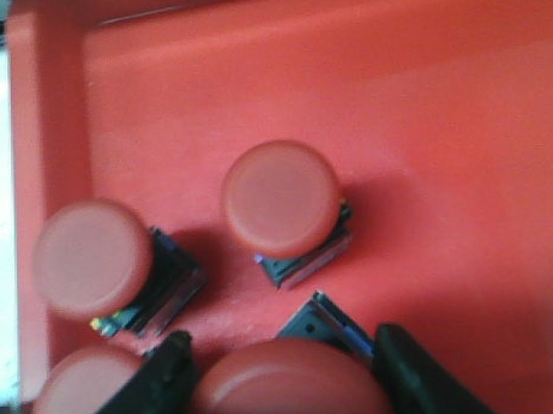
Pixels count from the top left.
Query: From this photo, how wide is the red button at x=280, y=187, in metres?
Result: 0.036 m
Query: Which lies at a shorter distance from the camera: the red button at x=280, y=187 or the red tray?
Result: the red button
